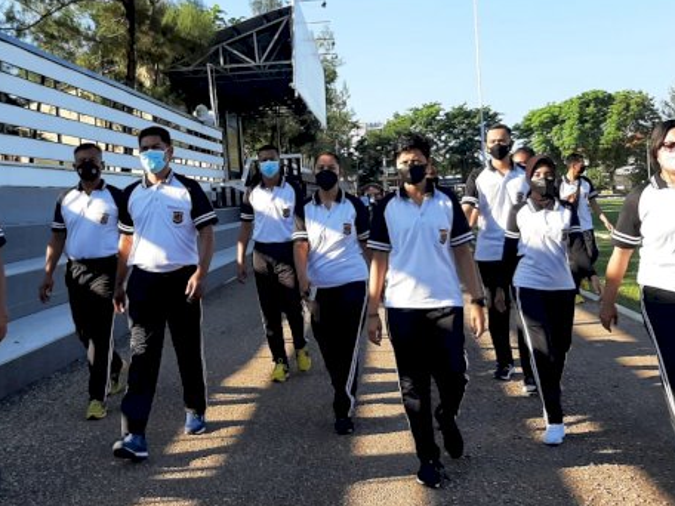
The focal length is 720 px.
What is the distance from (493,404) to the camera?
523 cm

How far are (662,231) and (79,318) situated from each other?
379 cm

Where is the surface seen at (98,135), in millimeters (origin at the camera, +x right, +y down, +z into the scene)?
(-4229, -2078, 12360)

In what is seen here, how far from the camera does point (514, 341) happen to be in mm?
7675

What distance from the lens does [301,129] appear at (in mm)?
42882

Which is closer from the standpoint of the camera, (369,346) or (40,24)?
(369,346)

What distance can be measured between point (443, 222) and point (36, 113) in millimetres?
8068

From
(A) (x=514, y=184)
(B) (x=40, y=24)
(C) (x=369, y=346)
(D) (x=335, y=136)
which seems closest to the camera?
(A) (x=514, y=184)

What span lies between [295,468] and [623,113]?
84367 millimetres

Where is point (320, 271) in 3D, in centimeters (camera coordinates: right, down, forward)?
(-12, 12, 499)

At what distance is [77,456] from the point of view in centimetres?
415

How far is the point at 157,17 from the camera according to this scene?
2181 cm

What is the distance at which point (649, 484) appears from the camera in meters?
3.79

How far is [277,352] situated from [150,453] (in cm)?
189

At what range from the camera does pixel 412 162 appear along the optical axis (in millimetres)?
3918

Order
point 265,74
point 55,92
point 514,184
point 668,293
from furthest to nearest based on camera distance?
point 265,74, point 55,92, point 514,184, point 668,293

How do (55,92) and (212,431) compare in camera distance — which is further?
(55,92)

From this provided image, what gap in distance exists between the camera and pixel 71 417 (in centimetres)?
491

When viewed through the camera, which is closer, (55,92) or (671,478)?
(671,478)

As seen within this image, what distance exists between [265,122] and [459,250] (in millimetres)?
34427

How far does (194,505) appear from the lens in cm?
350

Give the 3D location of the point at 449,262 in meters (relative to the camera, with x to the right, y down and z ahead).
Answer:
(0.60, 0.05, 4.00)

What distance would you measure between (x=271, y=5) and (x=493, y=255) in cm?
3883
